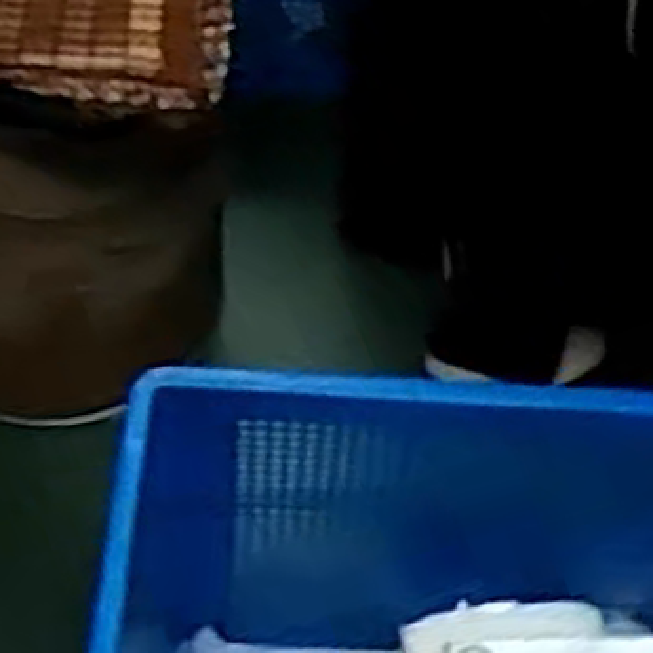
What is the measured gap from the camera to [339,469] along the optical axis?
1260 millimetres

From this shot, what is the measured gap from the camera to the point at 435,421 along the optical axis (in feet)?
3.98

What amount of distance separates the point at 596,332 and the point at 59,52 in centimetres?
72.9

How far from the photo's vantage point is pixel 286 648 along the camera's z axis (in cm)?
145.3

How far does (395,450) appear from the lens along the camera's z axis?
1.24 meters

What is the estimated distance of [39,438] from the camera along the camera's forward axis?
165.4 centimetres

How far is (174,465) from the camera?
124.9cm

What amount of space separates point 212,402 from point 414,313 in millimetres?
661

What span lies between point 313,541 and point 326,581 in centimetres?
6.1

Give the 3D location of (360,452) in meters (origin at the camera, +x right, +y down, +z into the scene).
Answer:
(0.029, 0.103, 1.240)

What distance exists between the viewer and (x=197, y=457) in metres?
1.24

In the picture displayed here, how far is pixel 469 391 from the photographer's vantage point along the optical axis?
1187mm

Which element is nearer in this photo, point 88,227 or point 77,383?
point 88,227

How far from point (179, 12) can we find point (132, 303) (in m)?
0.37

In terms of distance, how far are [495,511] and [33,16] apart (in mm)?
579

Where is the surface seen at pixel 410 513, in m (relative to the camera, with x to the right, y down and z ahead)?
(0.074, 0.162, 1.311)

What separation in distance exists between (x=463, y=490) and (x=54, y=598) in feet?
1.96

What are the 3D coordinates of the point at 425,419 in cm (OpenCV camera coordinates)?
(8.0, 7.5, 121.1)

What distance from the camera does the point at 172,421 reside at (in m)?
1.19
